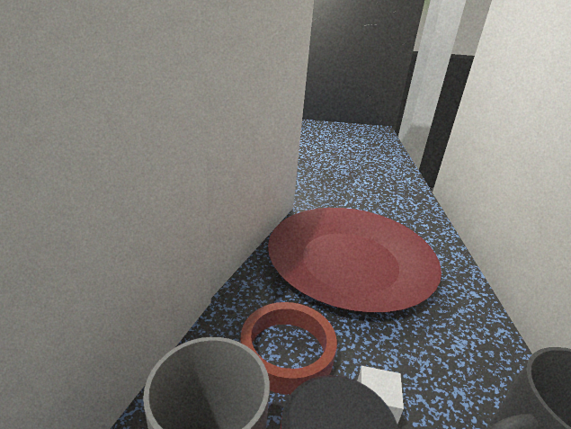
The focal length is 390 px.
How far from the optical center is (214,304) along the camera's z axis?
0.452 meters

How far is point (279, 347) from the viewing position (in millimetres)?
406

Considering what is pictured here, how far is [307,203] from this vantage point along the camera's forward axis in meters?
0.674

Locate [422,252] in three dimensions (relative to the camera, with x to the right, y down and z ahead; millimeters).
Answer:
(190, 53, 546)

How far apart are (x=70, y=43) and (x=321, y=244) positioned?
42.3cm

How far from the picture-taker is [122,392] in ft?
1.055

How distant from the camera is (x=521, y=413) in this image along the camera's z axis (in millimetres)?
281

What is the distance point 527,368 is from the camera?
28.8 centimetres

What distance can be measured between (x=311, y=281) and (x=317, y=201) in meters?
0.225

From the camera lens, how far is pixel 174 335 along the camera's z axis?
38.5 centimetres

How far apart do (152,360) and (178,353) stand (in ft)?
0.382

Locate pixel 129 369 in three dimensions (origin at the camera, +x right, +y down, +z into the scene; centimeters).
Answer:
(-13.1, 13.0, 32.3)

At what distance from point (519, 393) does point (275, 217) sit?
0.377m

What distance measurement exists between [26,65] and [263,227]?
15.49 inches

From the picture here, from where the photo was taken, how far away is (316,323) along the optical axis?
1.352 ft

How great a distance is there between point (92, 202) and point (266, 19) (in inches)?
10.71

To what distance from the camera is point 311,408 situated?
220mm

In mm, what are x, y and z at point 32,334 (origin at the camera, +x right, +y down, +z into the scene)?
(-145, 69, 219)

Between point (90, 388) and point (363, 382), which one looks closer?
point (90, 388)
